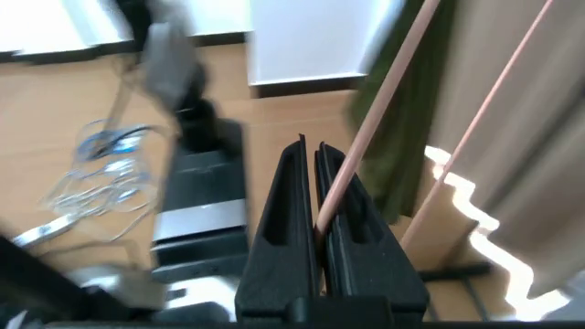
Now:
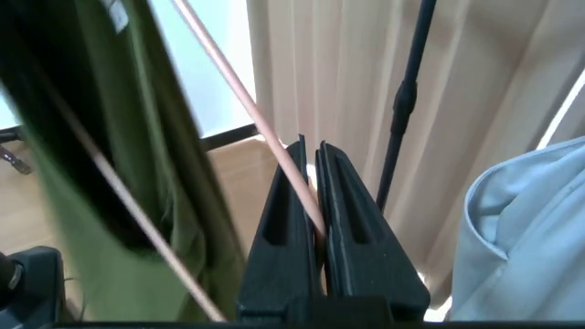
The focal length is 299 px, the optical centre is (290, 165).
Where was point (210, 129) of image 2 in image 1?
[335, 71]
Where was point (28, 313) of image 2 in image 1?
[230, 158]
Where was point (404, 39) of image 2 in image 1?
out of view
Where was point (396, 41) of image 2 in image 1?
out of view
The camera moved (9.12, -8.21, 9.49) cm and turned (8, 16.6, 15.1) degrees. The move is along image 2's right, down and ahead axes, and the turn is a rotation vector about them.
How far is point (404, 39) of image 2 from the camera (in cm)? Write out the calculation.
Match in image 1: out of view, so can't triangulate
Depth by eye ≈ 68.2 cm
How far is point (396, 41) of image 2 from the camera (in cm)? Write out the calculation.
Match in image 1: out of view, so can't triangulate
Depth by eye ≈ 69.9 cm
